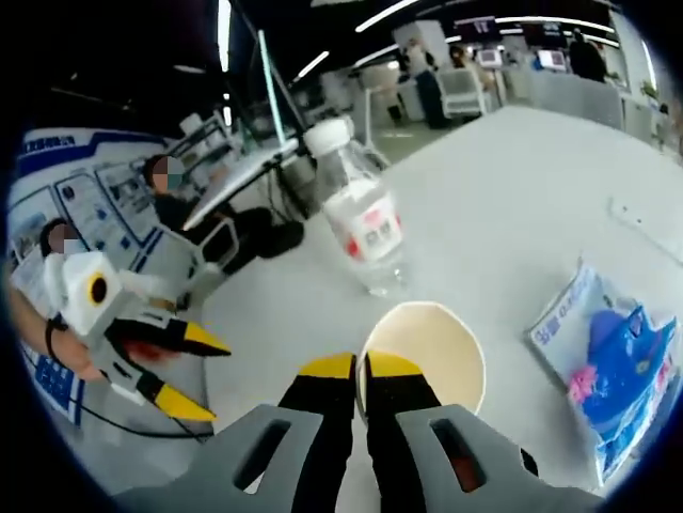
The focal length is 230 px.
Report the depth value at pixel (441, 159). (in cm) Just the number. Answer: 42.5
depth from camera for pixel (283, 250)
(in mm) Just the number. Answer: 383
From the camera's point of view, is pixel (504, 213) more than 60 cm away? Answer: nope
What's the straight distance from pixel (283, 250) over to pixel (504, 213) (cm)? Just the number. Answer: 35.2
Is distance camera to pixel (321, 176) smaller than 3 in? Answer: nope
